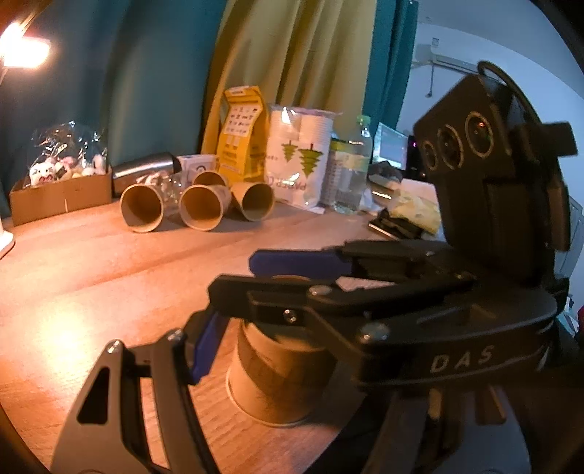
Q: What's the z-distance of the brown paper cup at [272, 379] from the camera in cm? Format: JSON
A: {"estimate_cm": 8.9}
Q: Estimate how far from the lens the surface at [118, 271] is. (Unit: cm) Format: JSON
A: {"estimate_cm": 20.2}
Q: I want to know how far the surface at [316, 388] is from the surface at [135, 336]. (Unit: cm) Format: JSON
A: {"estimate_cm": 15.0}
